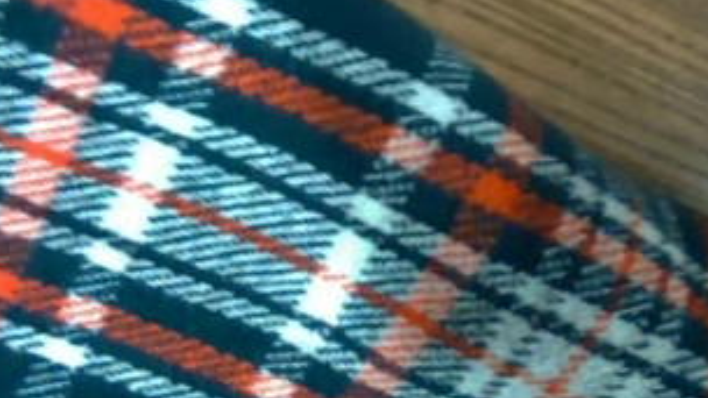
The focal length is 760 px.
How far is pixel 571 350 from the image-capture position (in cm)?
9.6

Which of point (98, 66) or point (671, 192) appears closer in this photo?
point (98, 66)

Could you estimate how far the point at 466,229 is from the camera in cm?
9.4

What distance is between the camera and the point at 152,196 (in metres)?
0.10

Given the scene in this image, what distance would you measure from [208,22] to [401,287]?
1.54 inches

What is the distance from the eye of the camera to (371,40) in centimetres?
9.2

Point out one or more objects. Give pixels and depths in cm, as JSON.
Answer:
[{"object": "plaid cloth", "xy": [131, 245], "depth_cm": 10.0}]

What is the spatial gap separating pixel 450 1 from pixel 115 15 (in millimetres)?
51

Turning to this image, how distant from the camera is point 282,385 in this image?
10.4 centimetres

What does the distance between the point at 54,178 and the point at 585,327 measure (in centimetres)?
6.9

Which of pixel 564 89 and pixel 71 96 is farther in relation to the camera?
pixel 564 89

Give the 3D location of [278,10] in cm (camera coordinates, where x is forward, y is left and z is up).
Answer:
(9.0, 0.8, 2.1)

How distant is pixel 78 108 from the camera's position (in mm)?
94

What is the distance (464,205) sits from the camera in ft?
0.31

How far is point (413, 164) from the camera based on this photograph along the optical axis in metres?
0.09

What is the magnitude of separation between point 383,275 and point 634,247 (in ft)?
0.11

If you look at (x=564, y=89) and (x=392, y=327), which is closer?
(x=392, y=327)

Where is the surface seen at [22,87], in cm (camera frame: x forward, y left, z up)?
(9.3, 3.8, 1.3)
